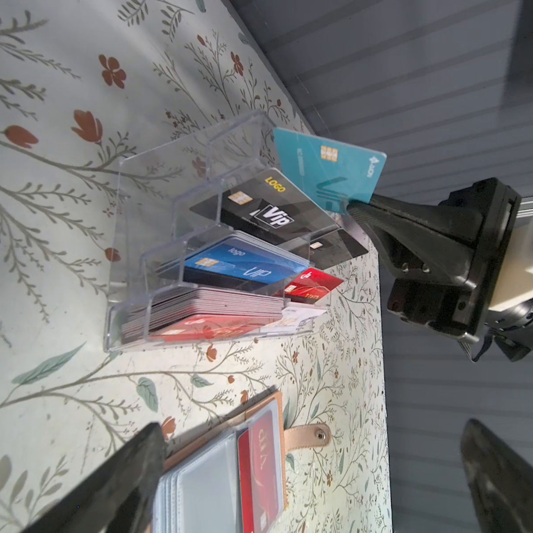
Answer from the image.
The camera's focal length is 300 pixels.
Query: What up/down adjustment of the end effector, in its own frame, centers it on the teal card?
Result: 6.0 cm up
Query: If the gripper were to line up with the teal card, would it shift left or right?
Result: right
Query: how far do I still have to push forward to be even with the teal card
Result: 10.2 cm
